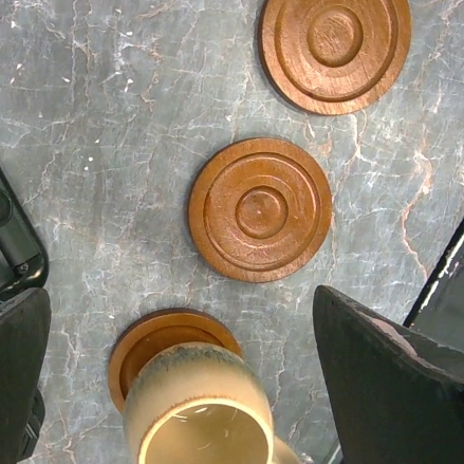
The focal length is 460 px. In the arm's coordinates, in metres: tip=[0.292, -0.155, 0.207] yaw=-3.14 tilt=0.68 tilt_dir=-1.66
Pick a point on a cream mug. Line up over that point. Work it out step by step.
Cream mug: at (204, 444)
Going straight down, the gripper lands at: (162, 210)
Offset right in the picture ≈ 0.027 m
Offset up in the picture ≈ -0.170 m
Picture right, in the arm's axes = (cos(yaw), sin(yaw)) = (cos(-3.14), sin(-3.14)) = (-1.000, -0.002)
Picture up, in the arm's axes = (-sin(yaw), cos(yaw)) = (0.002, -1.000)
Move = offset right · picture right + offset up · picture up = 0.027 · (-1.000, -0.002) + (-0.170) · (0.002, -1.000) = (-0.027, 0.170) m
Goal = tip + move = (0.292, -0.155) + (-0.027, 0.170) = (0.265, 0.015) m
Length of the move = √((-0.027)² + 0.170²) = 0.172 m
Already lined up (within 0.02 m)? 0.172 ≥ 0.02, so no
